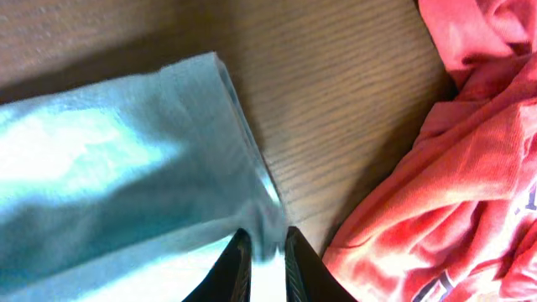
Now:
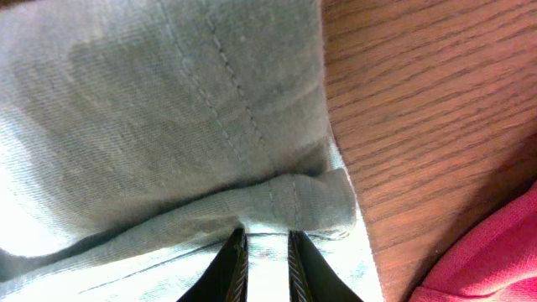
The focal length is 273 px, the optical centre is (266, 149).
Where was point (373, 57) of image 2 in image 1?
[279, 102]
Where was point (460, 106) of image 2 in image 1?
[337, 129]
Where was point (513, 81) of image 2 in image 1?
[367, 114]
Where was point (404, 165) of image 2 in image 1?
[306, 165]
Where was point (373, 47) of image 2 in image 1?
[278, 97]
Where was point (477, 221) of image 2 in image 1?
[361, 201]
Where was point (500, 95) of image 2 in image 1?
[360, 122]
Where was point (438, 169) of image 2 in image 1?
[329, 167]
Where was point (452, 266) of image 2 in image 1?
[345, 230]
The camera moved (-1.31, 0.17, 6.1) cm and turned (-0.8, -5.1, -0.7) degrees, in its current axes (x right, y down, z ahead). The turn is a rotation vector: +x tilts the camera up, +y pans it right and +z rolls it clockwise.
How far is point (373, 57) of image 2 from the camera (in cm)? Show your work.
In image 1: (279, 102)
Lens distortion: small
With the camera's turn undone = (279, 102) rotated by (0.8, 5.1, 0.7) degrees = (304, 98)
Disparity in x = 304 - 373 = -69 px
Pixels from centre = 304 - 266 = 38 px
Depth = (focal length * move right - pixels from centre * move ahead) / disparity = (273 * (-1.31) - 38 * 6.1) / (-69) = (-357.63 - 231.8) / (-69) = -589.43 / (-69) = 8.5 cm
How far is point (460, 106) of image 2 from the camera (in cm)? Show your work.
In image 1: (337, 129)
Lens distortion: small
With the camera's turn undone = (337, 129) rotated by (0.8, 5.1, 0.7) degrees = (364, 126)
Disparity in x = 364 - 460 = -96 px
Pixels from centre = 364 - 266 = 98 px
Depth = (focal length * move right - pixels from centre * move ahead) / disparity = (273 * (-1.31) - 98 * 6.1) / (-96) = (-357.63 - 597.8) / (-96) = -955.43 / (-96) = 10.0 cm
